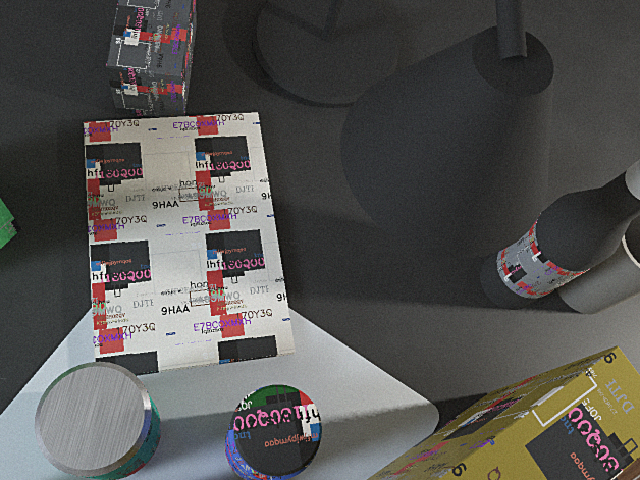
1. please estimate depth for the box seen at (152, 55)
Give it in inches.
22.5
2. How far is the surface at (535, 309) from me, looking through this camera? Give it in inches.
24.5
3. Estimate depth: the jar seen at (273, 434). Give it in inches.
15.8
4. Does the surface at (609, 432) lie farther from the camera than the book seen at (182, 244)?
No
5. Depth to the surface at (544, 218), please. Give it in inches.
20.0
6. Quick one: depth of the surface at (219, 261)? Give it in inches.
22.6
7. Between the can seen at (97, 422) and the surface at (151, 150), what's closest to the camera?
can seen at (97, 422)
